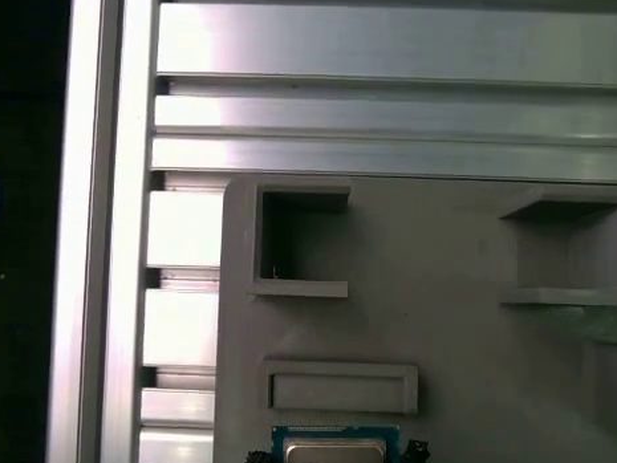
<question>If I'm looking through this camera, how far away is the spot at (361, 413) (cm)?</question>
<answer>about 19.5 centimetres</answer>
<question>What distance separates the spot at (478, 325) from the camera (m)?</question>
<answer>about 0.202 metres</answer>
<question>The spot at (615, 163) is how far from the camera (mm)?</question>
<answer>about 216 millimetres</answer>
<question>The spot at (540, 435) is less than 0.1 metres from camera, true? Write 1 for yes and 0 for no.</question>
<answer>0</answer>
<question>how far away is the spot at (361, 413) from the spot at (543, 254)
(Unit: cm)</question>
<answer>about 9.4 centimetres</answer>
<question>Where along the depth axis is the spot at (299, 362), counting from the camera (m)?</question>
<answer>about 0.192 metres</answer>
